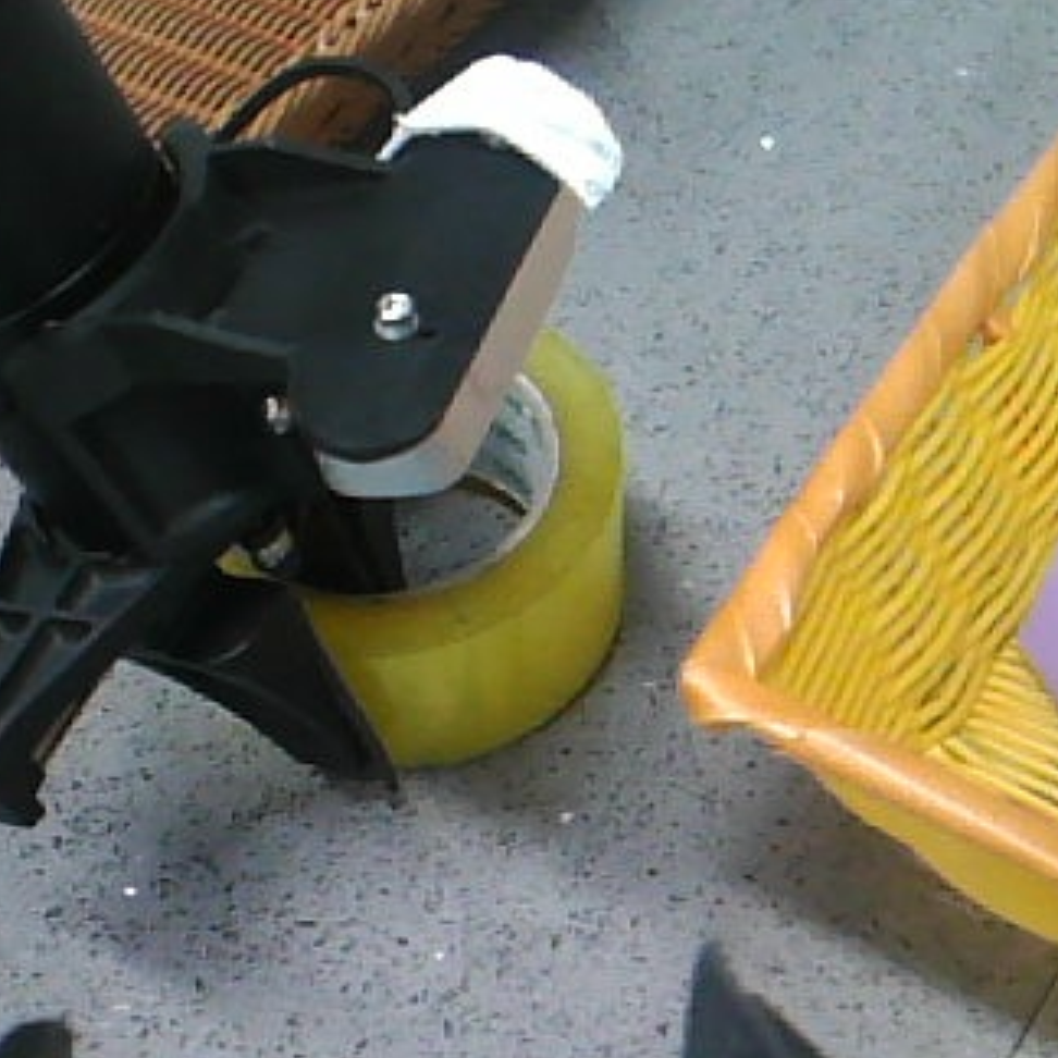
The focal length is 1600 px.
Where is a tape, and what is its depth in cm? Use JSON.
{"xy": [465, 661], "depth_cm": 34.3}
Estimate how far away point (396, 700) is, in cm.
35.1
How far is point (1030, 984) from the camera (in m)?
0.336
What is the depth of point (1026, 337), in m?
0.380
